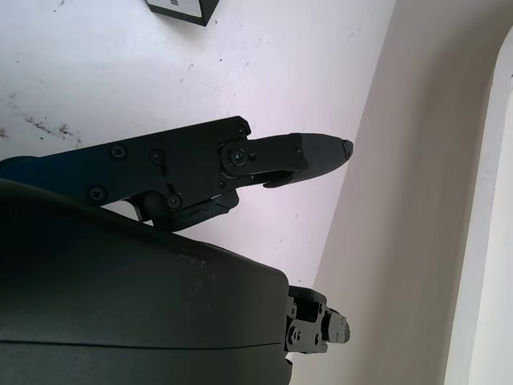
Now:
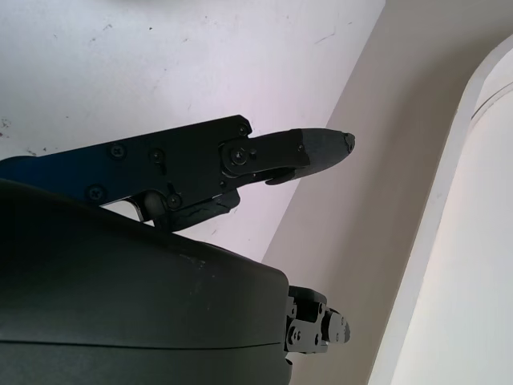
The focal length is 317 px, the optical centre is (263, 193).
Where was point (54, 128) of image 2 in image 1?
hidden
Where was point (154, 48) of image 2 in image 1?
[224, 73]
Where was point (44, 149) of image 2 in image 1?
hidden
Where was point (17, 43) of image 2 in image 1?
[130, 94]
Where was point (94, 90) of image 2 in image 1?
[185, 122]
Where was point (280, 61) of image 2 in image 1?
[320, 62]
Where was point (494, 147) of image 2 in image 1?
out of view
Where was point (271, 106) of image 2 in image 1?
[317, 107]
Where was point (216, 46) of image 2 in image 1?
[270, 59]
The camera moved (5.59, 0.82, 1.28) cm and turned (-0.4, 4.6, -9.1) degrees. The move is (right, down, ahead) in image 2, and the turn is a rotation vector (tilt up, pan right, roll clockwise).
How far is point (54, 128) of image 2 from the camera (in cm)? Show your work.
In image 1: hidden, so can't triangulate
Depth by eye ≈ 22.6 cm
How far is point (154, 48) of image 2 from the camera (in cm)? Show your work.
In image 1: (224, 73)
Lens distortion: small
With the camera's turn undone = (224, 73) rotated by (0.4, -4.6, 9.1) degrees = (218, 62)
Disparity in x = 218 - 154 = 64 px
Pixels from centre = 218 - 263 = -45 px
Depth = (focal length * move right - pixels from centre * move ahead) / disparity = (317 * 5.59 - (-45) * 1.28) / 64 = (1772.03 - (-57.6)) / 64 = 1829.63 / 64 = 28.6 cm
